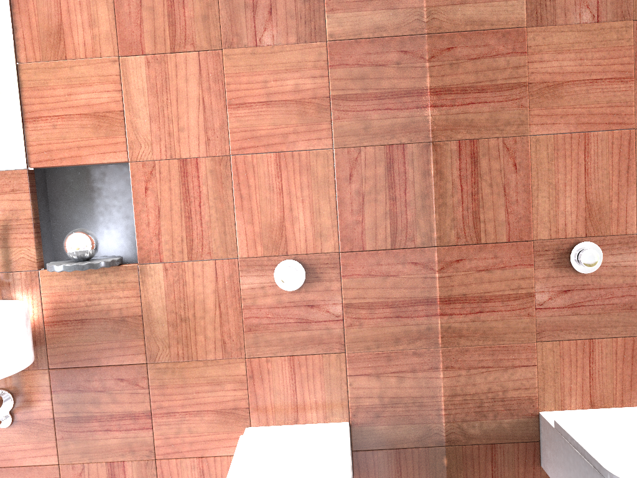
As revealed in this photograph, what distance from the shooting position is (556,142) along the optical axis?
759 mm

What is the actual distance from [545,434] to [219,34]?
54.4 inches

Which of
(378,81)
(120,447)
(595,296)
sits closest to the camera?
(595,296)

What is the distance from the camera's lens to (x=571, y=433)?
0.77 m

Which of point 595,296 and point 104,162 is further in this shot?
point 104,162

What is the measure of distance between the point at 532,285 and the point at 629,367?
0.29 metres

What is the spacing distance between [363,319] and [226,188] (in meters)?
0.59

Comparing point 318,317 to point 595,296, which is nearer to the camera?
point 595,296

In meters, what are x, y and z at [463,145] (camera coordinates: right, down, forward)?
(0.34, -0.22, 1.28)

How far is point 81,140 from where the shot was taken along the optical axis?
1698 mm

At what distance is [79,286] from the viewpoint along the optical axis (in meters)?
1.74

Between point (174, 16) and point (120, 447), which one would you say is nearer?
point (174, 16)

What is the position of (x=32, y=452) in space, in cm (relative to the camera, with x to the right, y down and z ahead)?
(-93, 69, 178)

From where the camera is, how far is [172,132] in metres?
1.69

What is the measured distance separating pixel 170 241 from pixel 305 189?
1.47 feet

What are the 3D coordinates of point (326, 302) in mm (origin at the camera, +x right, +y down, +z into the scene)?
(24, 197, 1719)

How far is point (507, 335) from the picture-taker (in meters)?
1.03

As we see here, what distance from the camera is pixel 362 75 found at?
1.65 m

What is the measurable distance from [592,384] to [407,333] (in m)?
1.03

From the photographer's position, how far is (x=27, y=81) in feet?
5.53

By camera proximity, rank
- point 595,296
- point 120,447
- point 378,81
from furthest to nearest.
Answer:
point 120,447 > point 378,81 > point 595,296

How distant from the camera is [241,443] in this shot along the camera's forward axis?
5.21 ft

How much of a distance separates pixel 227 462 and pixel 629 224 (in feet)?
5.01
